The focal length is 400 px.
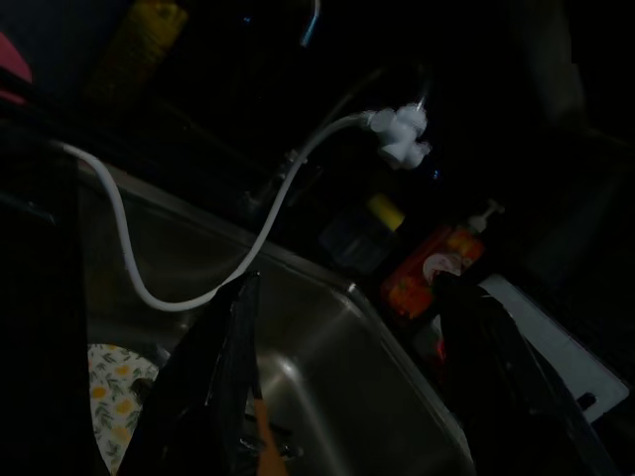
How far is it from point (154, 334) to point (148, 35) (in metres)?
0.374

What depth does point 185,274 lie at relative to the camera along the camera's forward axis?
53.4 centimetres

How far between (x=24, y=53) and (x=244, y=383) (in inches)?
10.89

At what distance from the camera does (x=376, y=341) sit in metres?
0.665

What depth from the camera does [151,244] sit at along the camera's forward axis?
1.567 ft

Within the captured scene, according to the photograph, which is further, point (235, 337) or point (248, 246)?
point (248, 246)

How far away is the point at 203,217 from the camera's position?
51.4 centimetres

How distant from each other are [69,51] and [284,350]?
550 mm

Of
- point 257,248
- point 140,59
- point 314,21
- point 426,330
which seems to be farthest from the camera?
point 426,330

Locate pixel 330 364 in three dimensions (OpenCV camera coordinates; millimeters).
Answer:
(21, 215, 684)

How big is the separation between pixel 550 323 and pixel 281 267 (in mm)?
543

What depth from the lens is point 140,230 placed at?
0.458m

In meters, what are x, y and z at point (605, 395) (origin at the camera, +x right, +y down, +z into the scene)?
(0.486, 0.262, 0.662)

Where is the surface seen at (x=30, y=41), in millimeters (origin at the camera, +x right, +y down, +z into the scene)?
(-180, -124, 242)

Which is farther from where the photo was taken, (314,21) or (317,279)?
(317,279)

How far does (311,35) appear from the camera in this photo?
317 mm

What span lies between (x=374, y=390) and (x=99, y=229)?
0.465 m

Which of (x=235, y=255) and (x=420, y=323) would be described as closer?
(x=235, y=255)

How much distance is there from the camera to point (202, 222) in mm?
510

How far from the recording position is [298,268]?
0.641 m

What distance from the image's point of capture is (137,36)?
398 millimetres

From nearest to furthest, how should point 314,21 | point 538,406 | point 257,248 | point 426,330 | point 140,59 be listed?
point 538,406 → point 314,21 → point 140,59 → point 257,248 → point 426,330

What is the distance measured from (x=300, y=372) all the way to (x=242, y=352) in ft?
2.101
